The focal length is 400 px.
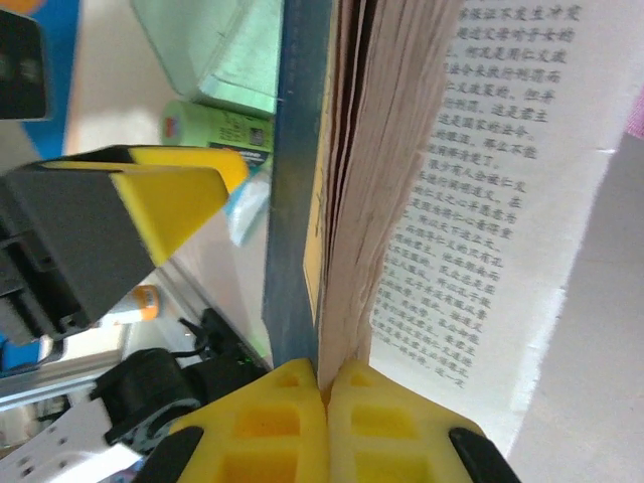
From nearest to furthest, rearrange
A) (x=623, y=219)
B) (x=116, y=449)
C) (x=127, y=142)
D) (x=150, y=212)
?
(x=150, y=212)
(x=623, y=219)
(x=116, y=449)
(x=127, y=142)

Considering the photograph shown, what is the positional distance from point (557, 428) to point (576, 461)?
1.9 centimetres

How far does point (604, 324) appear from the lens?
224 mm

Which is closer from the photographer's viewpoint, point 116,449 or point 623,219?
point 623,219

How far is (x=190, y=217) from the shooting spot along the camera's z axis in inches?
5.71

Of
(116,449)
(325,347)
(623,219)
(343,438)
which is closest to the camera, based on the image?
(343,438)

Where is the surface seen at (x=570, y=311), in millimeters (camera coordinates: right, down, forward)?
(152, 43, 236)

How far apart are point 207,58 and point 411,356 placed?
299mm

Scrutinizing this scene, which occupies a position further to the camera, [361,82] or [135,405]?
[135,405]

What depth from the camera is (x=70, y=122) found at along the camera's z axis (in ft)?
1.607

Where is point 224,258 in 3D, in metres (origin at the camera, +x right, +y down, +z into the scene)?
(-0.116, 0.022, 0.486)

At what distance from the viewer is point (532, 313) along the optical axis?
248 mm

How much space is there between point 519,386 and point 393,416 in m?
0.226

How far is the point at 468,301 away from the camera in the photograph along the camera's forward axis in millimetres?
273

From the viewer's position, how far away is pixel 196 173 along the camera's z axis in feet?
0.478

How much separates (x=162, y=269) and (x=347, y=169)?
58.2 cm

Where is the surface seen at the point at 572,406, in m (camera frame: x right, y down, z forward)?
(0.153, 0.101, 0.236)

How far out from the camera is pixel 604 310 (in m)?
0.224

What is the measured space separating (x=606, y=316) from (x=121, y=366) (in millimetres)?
385

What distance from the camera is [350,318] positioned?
8.9 cm

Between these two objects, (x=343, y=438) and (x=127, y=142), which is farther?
(x=127, y=142)

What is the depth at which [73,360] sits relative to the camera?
2.128 ft

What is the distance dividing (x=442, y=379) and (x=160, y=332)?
470mm
